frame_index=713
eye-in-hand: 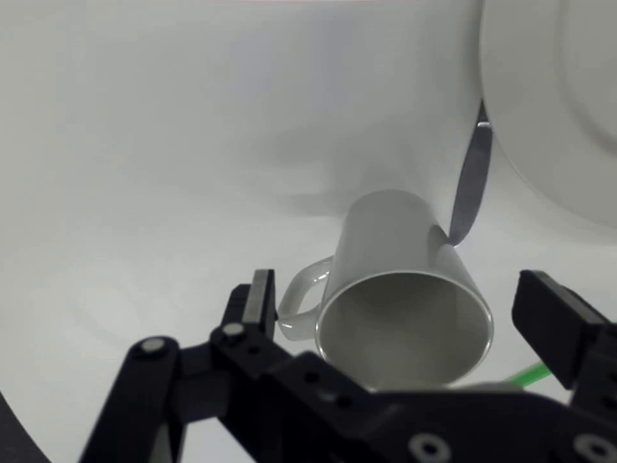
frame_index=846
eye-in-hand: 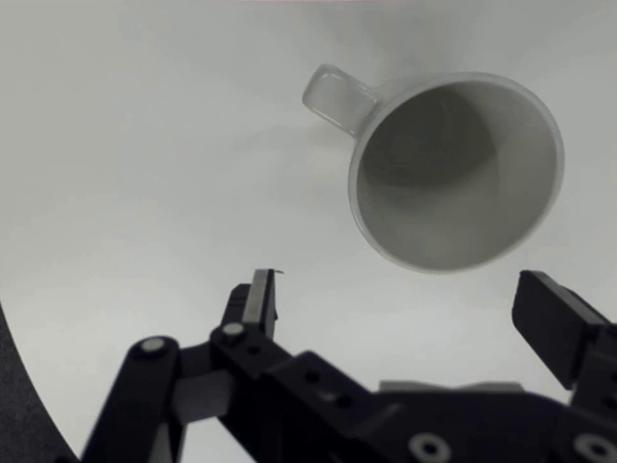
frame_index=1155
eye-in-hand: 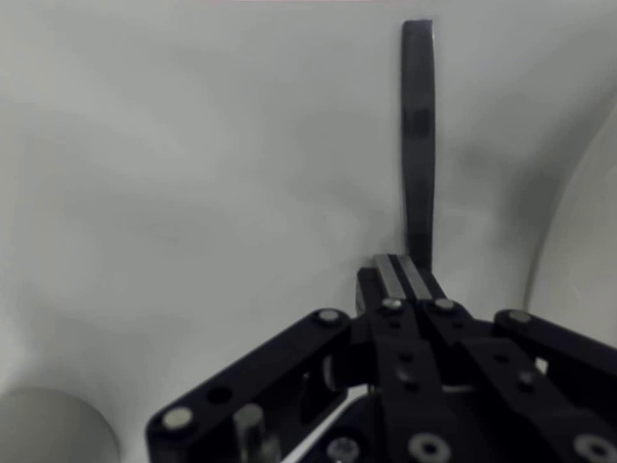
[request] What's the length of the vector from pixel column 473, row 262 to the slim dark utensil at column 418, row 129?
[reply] Roughly 5.5cm.
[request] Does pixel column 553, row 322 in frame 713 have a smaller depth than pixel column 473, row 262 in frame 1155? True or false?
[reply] True.
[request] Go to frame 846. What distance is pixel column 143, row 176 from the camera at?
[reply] Roughly 29.8cm.
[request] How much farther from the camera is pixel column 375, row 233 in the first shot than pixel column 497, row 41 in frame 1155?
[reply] 9.3cm.
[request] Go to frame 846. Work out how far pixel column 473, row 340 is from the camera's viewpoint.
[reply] Roughly 35.4cm.
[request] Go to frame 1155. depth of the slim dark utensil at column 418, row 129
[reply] Roughly 15.5cm.
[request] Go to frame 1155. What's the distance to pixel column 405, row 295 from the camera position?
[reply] Roughly 13.3cm.
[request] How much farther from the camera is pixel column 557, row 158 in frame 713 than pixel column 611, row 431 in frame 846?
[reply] 18.2cm.
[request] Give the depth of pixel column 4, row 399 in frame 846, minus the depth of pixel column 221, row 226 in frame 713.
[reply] 113.0cm.
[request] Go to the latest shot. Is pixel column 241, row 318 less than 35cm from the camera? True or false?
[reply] True.
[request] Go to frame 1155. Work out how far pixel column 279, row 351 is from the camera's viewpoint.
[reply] Roughly 10.5cm.
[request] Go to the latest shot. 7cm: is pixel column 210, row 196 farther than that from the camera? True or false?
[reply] True.
